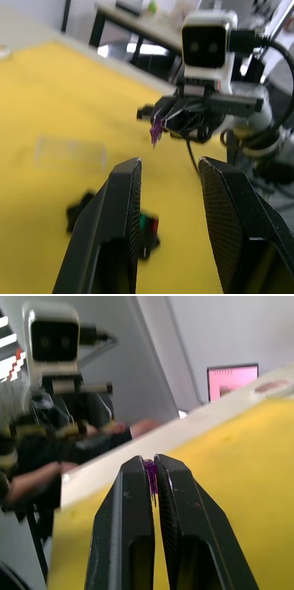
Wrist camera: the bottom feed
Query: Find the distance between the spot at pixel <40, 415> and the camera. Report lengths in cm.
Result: The spot at pixel <40, 415> sits 21.2 centimetres from the camera.
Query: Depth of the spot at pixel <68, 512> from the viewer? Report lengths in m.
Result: The z-distance from the camera to the spot at pixel <68, 512> is 0.438 metres.
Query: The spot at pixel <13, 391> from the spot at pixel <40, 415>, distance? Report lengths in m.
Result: The distance from the spot at pixel <13, 391> to the spot at pixel <40, 415> is 0.094 metres.
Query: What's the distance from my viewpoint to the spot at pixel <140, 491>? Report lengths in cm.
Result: Measured from the camera, the spot at pixel <140, 491> is 7.0 centimetres away.
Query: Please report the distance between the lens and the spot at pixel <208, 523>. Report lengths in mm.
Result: From the lens, the spot at pixel <208, 523> is about 64 millimetres away.
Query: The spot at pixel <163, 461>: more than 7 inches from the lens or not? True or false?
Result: false
